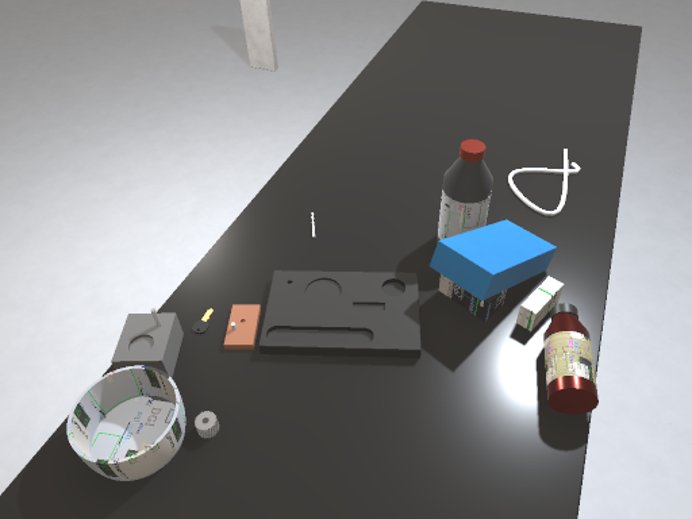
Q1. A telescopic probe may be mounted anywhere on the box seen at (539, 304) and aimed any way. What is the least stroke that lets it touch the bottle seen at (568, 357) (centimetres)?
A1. 0.7 cm.

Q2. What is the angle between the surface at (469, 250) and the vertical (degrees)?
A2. 70°.

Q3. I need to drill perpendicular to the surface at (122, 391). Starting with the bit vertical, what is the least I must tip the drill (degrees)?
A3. 82°.

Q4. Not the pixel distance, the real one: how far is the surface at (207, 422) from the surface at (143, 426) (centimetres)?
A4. 6.9 cm.

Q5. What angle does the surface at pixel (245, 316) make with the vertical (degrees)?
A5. 89°.

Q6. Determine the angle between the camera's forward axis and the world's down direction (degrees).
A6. 46°.

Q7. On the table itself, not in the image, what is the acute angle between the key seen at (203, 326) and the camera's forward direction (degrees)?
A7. 20°.

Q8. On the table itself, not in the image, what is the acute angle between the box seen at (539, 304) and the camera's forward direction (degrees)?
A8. 46°.

